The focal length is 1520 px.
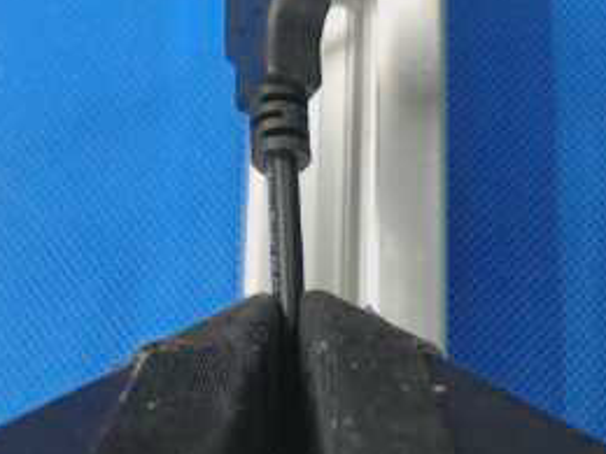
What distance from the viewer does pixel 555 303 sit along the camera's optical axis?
0.245m

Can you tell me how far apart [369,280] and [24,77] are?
0.241 feet

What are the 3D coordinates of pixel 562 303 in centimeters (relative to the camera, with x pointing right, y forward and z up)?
(4.2, 24.5, -1.2)

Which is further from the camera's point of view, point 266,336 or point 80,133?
point 80,133

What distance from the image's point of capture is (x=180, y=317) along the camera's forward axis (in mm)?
241

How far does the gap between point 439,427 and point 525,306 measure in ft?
0.451

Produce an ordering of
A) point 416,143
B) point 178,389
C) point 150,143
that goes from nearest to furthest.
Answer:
point 178,389 < point 416,143 < point 150,143

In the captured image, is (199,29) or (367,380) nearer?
(367,380)

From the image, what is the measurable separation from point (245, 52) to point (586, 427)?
4.14 inches

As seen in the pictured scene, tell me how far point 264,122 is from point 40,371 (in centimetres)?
9.7

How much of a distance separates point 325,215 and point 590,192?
0.175 feet

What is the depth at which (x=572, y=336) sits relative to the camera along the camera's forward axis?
24.3 cm

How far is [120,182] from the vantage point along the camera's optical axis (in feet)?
0.815

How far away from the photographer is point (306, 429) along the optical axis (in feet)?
0.446

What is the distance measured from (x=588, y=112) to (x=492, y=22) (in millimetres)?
23

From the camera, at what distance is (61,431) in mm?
110

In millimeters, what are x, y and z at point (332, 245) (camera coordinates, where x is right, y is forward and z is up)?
(4, 223, -3)

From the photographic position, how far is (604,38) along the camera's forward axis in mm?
263

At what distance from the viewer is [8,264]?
9.54 inches

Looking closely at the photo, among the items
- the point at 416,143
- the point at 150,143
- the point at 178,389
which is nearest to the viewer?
the point at 178,389

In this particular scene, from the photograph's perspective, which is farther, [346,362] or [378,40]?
[378,40]

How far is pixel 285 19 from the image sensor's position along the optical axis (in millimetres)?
155

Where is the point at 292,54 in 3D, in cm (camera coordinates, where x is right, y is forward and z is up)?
(-0.1, 15.5, 1.8)
